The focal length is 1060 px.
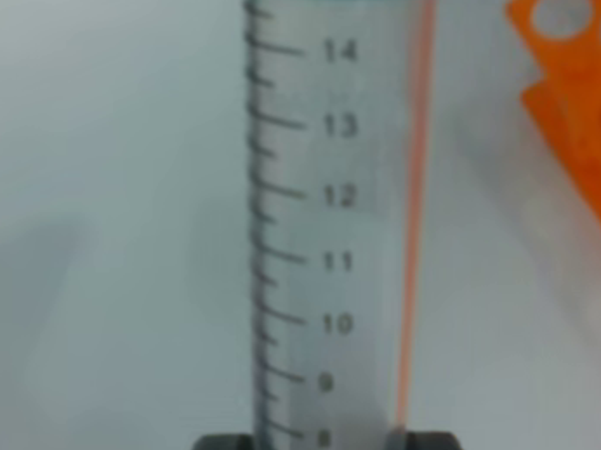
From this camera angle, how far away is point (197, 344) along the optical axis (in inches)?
13.72

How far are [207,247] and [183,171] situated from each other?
0.032m

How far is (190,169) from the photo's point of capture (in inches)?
14.74

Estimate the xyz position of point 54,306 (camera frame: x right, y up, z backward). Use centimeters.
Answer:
(-8.6, -2.8, -36.8)

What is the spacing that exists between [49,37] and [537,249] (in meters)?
0.206

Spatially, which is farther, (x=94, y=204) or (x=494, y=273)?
(x=94, y=204)

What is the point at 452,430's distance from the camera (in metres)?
0.319

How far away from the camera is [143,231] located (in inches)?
14.55

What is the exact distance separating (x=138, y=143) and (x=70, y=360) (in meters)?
0.082

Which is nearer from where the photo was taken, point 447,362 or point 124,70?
point 447,362

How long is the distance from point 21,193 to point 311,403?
12.15 inches

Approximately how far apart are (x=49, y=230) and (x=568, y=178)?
18.1 centimetres

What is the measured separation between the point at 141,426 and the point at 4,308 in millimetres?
71

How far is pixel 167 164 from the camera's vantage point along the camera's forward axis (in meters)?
0.378

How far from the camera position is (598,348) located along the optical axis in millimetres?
317

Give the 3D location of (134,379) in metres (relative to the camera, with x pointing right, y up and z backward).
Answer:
(-0.055, -0.051, -0.349)

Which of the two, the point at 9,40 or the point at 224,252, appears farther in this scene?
the point at 9,40

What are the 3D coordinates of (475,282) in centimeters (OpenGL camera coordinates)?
(5.5, -1.8, -33.4)

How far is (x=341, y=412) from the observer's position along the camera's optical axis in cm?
10.0

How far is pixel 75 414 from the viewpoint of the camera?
0.351 meters

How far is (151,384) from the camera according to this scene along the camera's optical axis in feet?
1.138
